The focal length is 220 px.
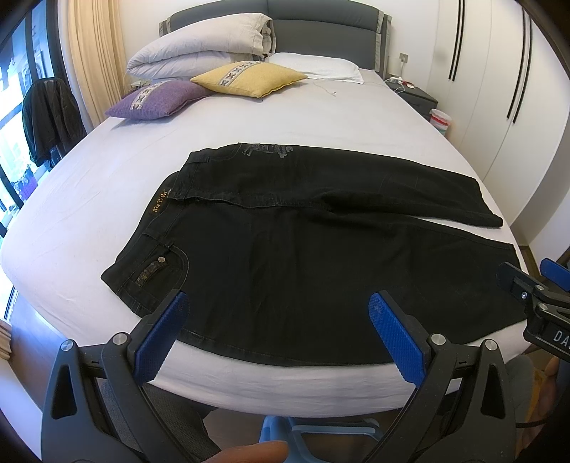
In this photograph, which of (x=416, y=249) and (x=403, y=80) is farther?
(x=403, y=80)

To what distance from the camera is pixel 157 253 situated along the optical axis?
332mm

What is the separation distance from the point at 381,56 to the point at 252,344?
2.304 meters

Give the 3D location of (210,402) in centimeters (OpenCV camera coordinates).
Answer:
(-9.3, 22.9, 22.0)

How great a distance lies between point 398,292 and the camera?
30.2cm

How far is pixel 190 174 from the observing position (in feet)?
1.500

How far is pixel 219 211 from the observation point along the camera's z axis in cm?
39.9

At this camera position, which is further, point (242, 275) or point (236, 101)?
point (236, 101)

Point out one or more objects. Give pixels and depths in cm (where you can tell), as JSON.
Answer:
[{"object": "dark jacket", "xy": [50, 118]}, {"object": "bed", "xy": [89, 199]}, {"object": "folded duvet", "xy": [200, 46]}, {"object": "white pillow", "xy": [317, 66], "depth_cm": 124.4}, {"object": "purple cushion", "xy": [157, 100], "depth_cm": 70.0}, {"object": "yellow cushion", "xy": [249, 78], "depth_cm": 80.3}]

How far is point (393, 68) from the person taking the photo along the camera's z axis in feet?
4.874

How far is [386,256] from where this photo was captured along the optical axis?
33.9 centimetres

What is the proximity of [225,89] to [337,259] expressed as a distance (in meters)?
0.918

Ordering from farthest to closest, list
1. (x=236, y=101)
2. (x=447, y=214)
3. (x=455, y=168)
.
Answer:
(x=236, y=101) > (x=455, y=168) > (x=447, y=214)

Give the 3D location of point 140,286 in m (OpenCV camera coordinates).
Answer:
(-0.222, 0.086, 0.291)

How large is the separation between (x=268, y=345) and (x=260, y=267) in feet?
0.391

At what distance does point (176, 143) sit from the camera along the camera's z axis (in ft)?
2.049

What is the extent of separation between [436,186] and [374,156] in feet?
0.612

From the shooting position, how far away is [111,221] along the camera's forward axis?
415 millimetres
